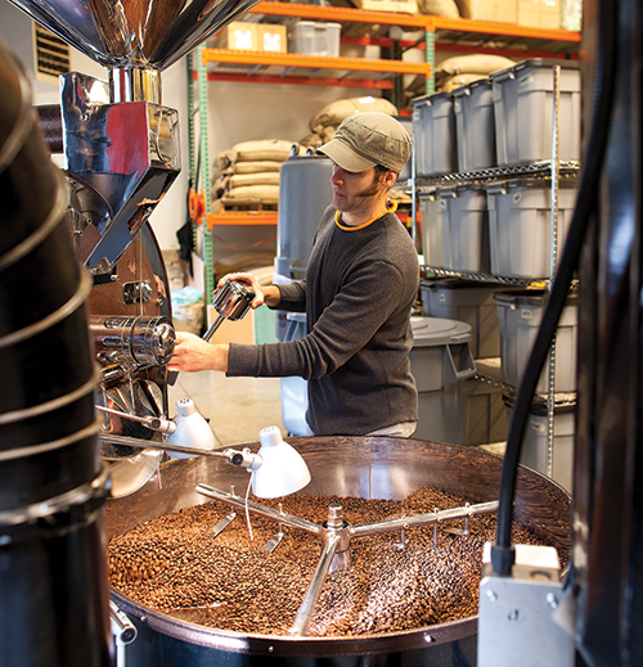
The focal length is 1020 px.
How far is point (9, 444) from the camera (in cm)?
163.0
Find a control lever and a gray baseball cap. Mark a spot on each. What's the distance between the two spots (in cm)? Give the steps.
Control lever: at (229, 305), depth ≈ 267.3 cm
Gray baseball cap: at (369, 143), depth ≈ 283.7 cm
Gap across the image ≈ 59.1 cm
Depth gap = 283.7 − 267.3 = 16.4 cm
Total distance = √(gap across the image² + depth gap²) = √(59.1² + 16.4²) = 61.3 cm
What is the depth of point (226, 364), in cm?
266.5
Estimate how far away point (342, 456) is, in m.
2.60
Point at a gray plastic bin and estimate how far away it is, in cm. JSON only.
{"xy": [440, 375], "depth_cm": 389.0}
